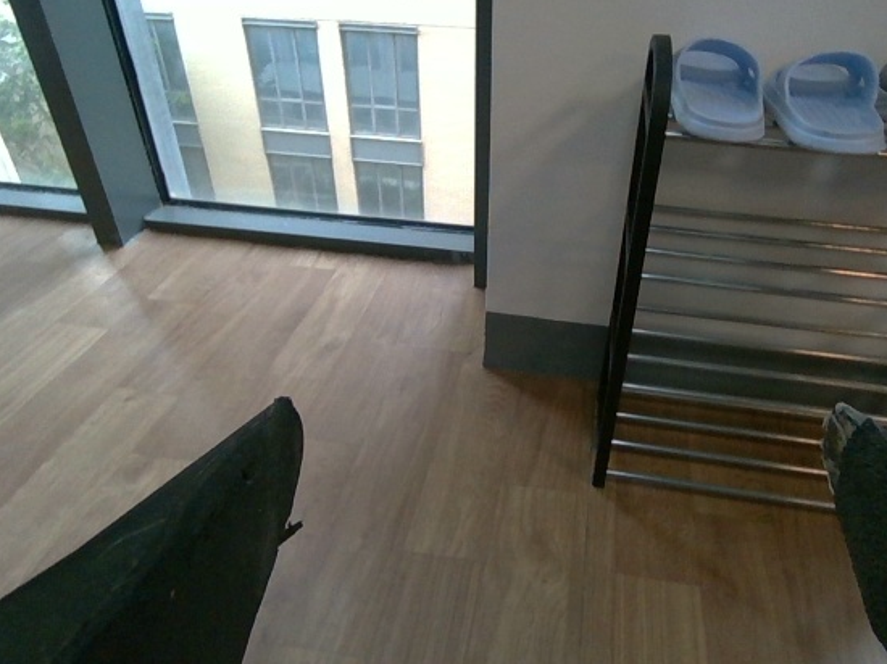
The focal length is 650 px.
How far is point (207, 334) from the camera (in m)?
1.11
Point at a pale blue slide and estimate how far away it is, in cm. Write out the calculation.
Pixel: (820, 99)
Endpoints: (769, 111), (875, 99)
Apparent size = √((875 - 769)² + (111 - 99)²) = 107 px
Actual size ≈ 9.9 cm
Depth = focal length × actual size / apparent size = 650 × 9.9 / 107 = 60.1 cm
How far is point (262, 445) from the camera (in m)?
0.09
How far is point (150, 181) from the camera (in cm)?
145.5
